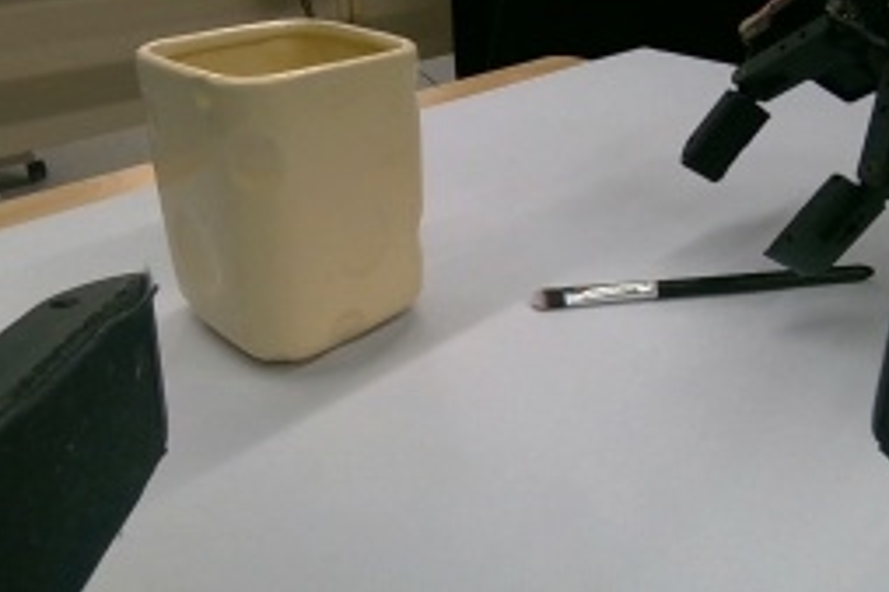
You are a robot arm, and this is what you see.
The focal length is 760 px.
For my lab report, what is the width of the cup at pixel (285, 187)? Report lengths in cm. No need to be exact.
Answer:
Something like 10 centimeters.
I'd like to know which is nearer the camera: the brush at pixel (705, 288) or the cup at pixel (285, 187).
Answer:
The cup is nearer the lens.
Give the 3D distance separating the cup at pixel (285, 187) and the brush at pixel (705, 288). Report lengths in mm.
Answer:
That's roughly 189 millimeters.
